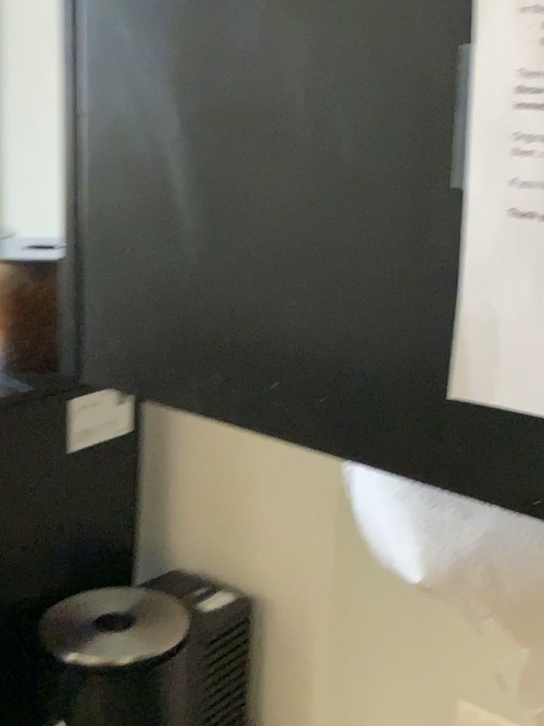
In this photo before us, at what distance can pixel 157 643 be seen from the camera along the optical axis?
3.46 feet

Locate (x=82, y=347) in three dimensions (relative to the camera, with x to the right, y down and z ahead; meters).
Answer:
(-0.13, -0.01, 0.76)

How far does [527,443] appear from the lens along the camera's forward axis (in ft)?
1.82

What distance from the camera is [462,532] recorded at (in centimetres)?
81

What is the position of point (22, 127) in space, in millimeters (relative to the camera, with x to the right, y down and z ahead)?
(-306, -289, 1317)

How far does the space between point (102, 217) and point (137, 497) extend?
0.59 metres

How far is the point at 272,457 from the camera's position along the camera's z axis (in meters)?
1.14

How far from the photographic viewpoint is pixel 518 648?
0.90 m

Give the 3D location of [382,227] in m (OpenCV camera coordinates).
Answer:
(0.06, -0.08, 0.59)

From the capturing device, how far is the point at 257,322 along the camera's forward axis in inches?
26.4

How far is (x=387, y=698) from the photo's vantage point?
113cm

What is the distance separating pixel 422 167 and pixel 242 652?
74cm

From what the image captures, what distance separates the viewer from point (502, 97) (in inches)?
20.5

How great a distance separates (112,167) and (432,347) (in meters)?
0.27

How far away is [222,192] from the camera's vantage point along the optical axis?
2.23 feet
